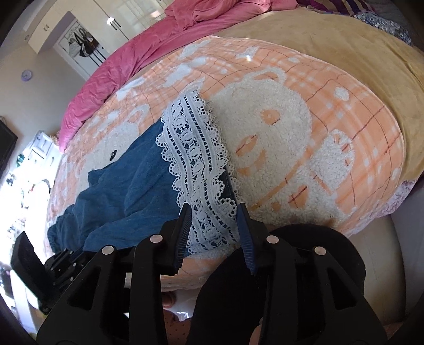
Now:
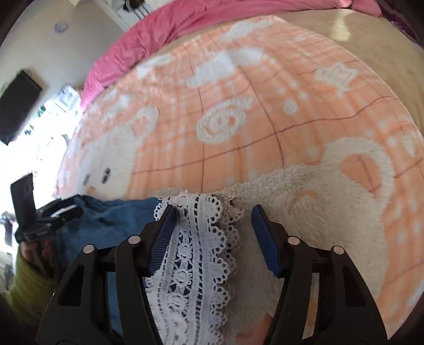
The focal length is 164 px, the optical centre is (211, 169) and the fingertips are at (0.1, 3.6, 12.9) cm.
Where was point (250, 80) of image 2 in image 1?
[201, 70]
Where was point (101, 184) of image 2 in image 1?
[110, 161]
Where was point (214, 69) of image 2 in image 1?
[178, 74]
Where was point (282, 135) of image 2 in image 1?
[221, 80]
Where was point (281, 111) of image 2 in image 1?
[219, 74]
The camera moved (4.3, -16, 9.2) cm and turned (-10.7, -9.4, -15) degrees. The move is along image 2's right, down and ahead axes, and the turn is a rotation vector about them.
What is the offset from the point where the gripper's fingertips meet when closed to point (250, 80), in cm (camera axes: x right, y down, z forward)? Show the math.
Match in image 1: (201, 70)
Lens distortion: too large to triangulate
Estimated depth ≈ 18.4 cm
Right of the camera ≈ 4.9 cm
Down from the camera ≈ -11.5 cm
From the fingertips = (right, down, depth) - fingertips = (4.9, -11.5, 18.4) - (0.1, 3.6, 12.9) = (4.8, -15.1, 5.5) cm
Between the fingers? no
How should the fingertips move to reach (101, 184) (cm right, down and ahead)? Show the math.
Match in image 1: (110, 161)
Lens distortion: too large to triangulate
Estimated depth ≈ 25.4 cm
Right of the camera ≈ -20.7 cm
Down from the camera ≈ 2.8 cm
From the fingertips = (right, down, depth) - fingertips = (-20.7, 2.8, 25.4) - (0.1, 3.6, 12.9) = (-20.8, -0.8, 12.5) cm
Between the fingers? no
